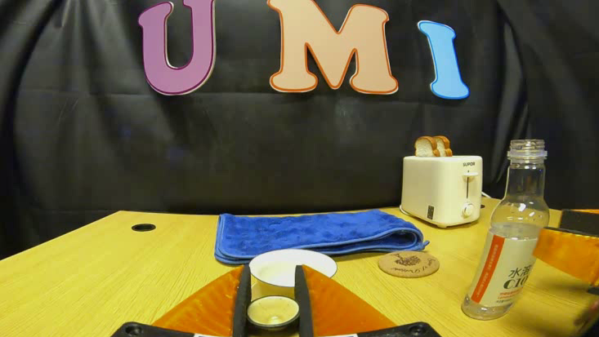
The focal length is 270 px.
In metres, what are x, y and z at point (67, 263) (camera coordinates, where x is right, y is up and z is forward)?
(-0.325, -0.163, 0.239)

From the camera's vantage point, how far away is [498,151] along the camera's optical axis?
2.172ft

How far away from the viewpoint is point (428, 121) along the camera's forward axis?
648 millimetres

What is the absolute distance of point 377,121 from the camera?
62.9cm

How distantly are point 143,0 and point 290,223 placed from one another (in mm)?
775

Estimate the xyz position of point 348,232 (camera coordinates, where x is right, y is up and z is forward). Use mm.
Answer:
(75, -108, 378)

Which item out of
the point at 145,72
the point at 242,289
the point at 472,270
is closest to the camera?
the point at 242,289

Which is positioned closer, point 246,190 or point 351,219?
point 351,219

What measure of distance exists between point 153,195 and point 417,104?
74.4 cm

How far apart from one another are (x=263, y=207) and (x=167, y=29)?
22.78 inches

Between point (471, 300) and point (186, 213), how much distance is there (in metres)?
0.63

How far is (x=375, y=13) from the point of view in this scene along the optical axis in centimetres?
58.5

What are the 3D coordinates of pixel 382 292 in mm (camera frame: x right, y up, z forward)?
(97, -159, 255)

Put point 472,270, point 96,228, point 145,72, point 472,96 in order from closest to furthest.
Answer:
1. point 472,270
2. point 96,228
3. point 145,72
4. point 472,96

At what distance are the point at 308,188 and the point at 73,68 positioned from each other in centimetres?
73.8

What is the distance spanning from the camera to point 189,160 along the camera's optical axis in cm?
58.7

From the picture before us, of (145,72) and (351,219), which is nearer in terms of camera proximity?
(351,219)

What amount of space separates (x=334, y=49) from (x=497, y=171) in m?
0.67

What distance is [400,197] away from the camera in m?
0.68

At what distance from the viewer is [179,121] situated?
1.862 feet

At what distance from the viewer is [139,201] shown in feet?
1.90

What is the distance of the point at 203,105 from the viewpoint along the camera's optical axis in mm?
568
